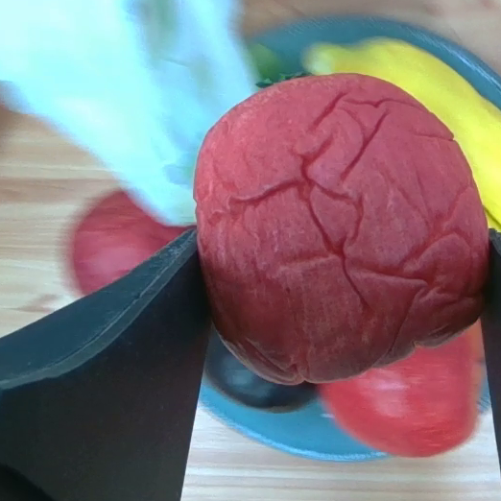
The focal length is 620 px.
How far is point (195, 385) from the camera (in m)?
0.13
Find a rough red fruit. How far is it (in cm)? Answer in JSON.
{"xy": [403, 407], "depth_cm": 23.7}
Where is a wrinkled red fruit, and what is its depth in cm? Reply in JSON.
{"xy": [339, 205], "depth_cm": 11.7}
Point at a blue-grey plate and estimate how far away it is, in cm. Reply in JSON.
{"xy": [300, 433], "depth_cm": 30.3}
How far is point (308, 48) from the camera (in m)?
0.32
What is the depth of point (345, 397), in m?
0.25
